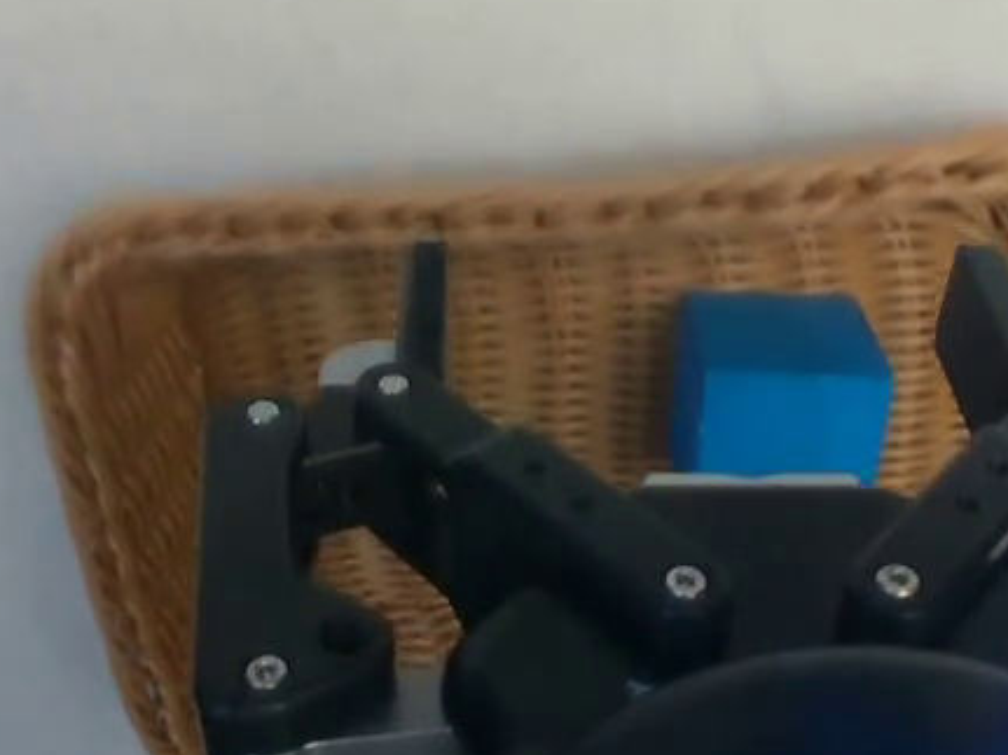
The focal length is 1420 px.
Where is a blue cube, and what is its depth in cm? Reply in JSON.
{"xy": [782, 382], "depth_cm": 36.2}
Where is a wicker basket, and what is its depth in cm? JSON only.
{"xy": [129, 499], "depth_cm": 37.9}
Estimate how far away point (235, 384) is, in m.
0.41
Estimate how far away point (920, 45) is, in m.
0.38
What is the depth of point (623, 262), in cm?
39.8
